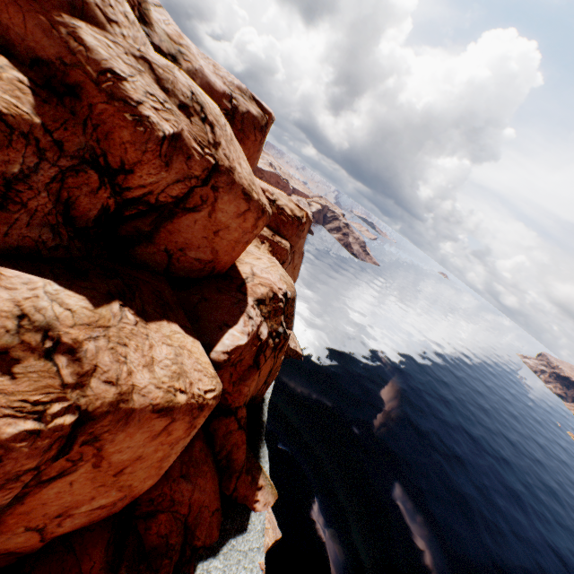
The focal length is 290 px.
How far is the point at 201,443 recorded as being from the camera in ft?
72.6

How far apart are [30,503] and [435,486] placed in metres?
50.2

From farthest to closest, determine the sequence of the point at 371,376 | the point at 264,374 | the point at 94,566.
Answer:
the point at 371,376
the point at 264,374
the point at 94,566

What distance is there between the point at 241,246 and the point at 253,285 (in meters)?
3.90

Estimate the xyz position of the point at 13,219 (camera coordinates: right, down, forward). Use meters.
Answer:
(-11.34, -2.80, 11.88)

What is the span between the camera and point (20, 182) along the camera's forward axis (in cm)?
1195

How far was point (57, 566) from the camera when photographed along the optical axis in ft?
49.2

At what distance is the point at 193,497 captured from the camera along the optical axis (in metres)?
20.0

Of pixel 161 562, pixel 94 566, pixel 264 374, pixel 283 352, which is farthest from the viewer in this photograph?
pixel 283 352

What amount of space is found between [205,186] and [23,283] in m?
11.7

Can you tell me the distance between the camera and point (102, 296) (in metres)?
13.4

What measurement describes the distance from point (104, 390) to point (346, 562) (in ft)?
99.4

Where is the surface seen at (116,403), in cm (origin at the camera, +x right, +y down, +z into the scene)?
(-738, 502, 1240)

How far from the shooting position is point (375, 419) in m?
48.0

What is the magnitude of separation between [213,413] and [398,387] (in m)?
48.6

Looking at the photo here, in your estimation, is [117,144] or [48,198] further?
[117,144]

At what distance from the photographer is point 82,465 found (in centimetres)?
1259

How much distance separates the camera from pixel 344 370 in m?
54.3

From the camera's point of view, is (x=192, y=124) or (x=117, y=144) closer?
(x=117, y=144)

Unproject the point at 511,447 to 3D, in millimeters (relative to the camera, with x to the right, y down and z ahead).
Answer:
(54797, 39266, 70000)

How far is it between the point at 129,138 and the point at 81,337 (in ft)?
31.9

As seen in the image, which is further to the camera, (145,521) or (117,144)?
(145,521)

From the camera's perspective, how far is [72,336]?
1149 centimetres
